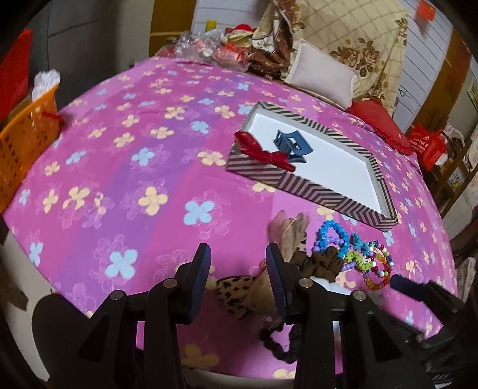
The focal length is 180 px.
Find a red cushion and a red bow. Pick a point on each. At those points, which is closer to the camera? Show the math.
Red cushion: at (370, 111), depth ≈ 69.2 cm
Red bow: at (249, 146), depth ≈ 25.7 cm
Depths: 25.7 < 69.2
Closer: red bow
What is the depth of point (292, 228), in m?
0.189
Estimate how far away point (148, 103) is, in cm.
35.7
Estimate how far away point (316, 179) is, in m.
0.309
